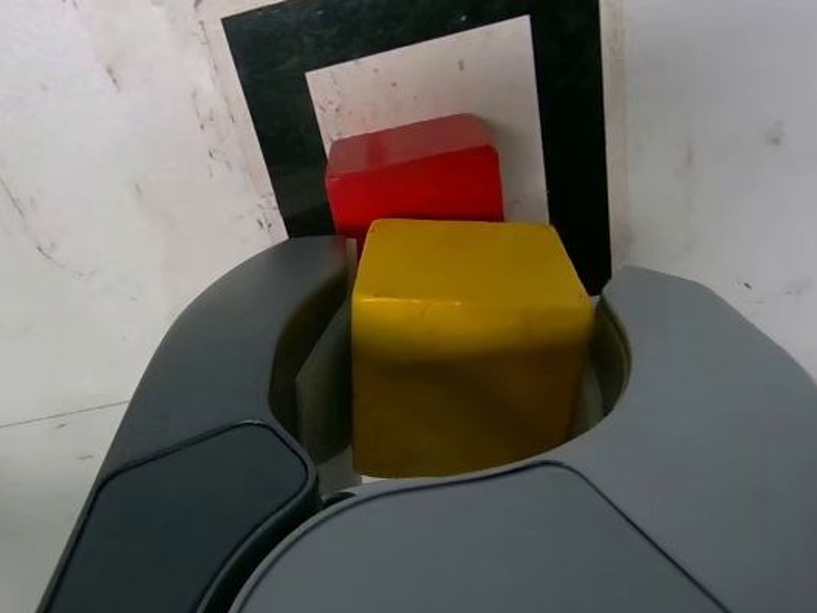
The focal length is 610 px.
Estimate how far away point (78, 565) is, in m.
0.064
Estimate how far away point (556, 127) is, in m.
0.171
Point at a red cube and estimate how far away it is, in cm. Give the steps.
Position in the image: (418, 174)
Edges: (326, 192), (499, 164)
Span in the image = √((499 − 326)² + (192 − 164)²) = 175 px
Physical span ≈ 4.1 cm
Depth = focal length × physical span / span in the image = 610 × 4.1 / 175 = 14.3 cm
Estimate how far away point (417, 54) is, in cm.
16.2
